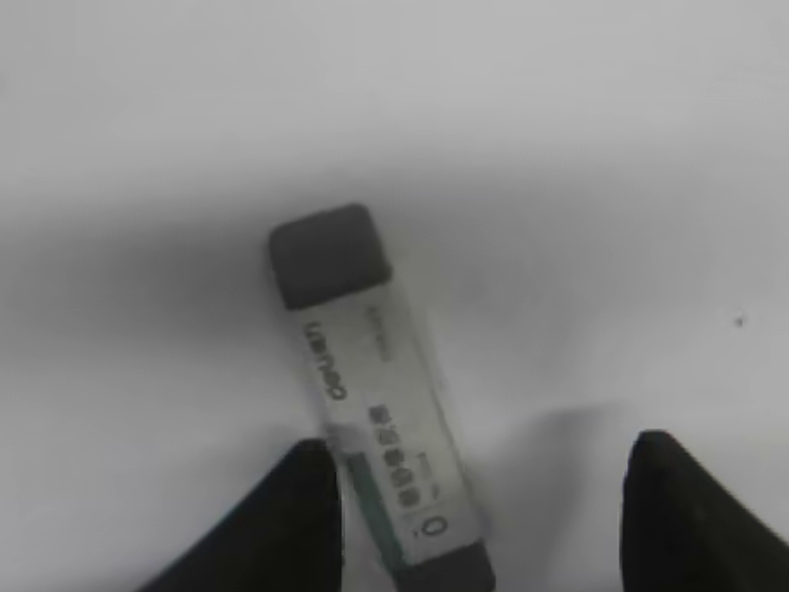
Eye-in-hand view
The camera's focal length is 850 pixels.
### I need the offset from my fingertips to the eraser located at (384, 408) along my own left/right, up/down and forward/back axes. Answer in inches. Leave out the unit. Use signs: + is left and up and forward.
0.6, 0.6, 0.1

